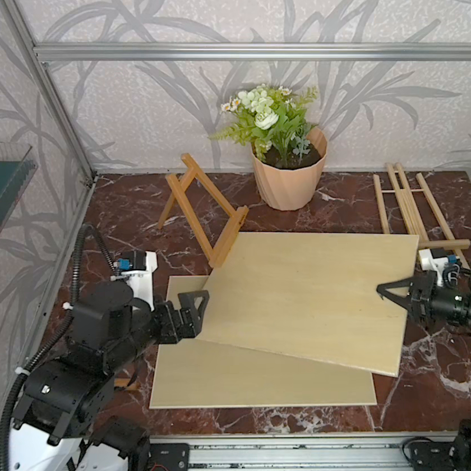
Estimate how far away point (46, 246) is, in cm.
105.6
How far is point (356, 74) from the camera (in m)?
1.04
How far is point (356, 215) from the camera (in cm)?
113.7
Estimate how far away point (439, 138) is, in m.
1.19
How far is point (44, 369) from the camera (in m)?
0.48
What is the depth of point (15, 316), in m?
0.93
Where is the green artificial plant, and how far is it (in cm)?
(271, 119), 92.2 cm
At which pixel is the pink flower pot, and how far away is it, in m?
(289, 179), 1.013 m
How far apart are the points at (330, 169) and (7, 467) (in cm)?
103.0
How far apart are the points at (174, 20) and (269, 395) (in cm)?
82.6
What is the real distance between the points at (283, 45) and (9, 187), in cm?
64.8
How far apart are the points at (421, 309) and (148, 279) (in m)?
0.45
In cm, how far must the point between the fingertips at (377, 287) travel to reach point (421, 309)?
9.5
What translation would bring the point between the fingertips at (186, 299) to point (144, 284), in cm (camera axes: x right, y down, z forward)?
-4.5, -4.2, -9.1
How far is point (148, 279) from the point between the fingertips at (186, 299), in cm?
11.0
